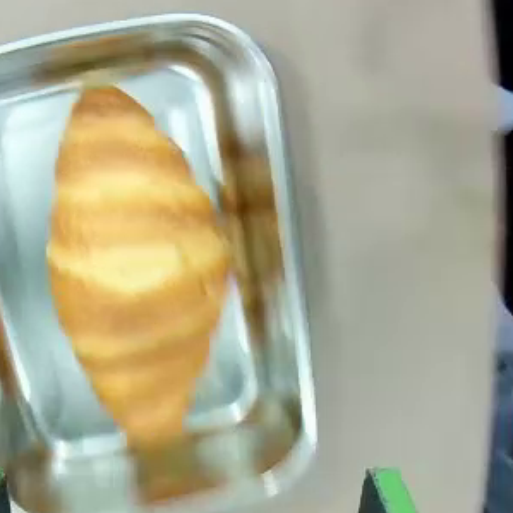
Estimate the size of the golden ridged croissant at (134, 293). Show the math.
Physical size ~ 12.1 cm
Edge pixels: (119, 424), (154, 121)
Size in pixels = sqrt((154 - 119)**2 + (424 - 121)**2) = 305 px
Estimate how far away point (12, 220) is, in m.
0.247
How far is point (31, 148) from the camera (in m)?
0.239
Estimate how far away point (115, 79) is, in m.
0.232
